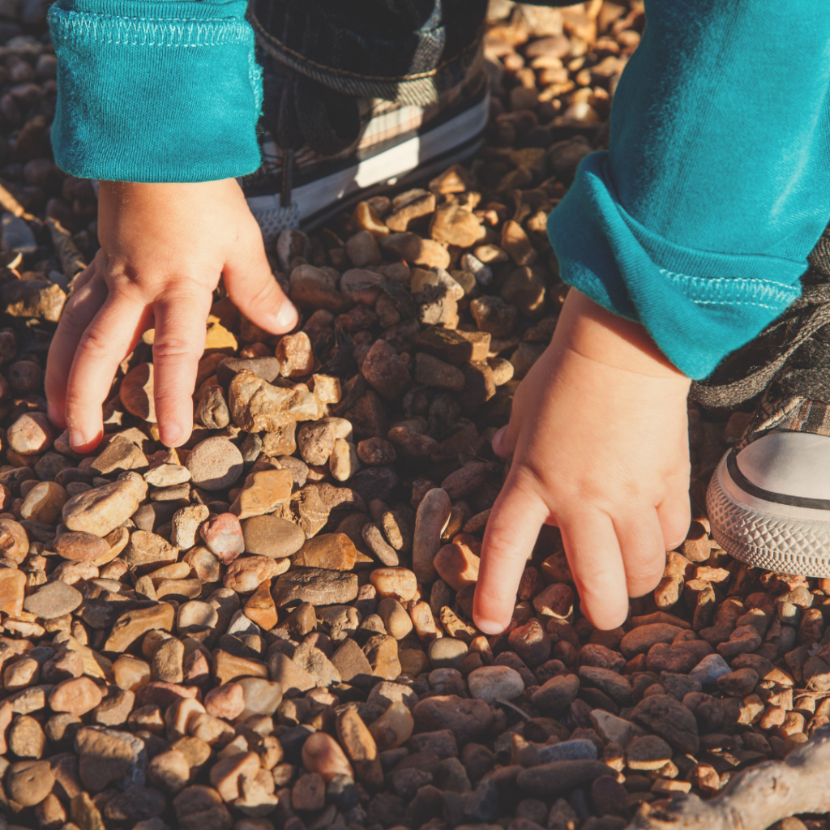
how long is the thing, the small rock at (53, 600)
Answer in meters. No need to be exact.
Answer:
Around 0.02 m
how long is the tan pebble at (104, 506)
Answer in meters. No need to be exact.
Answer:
Around 0.03 m
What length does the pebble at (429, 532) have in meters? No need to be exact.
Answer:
Around 0.03 m
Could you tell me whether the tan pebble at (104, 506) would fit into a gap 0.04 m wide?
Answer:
Yep
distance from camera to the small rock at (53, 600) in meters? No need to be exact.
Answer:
Around 0.36 m
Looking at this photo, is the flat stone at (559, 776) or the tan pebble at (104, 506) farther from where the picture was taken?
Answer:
The tan pebble
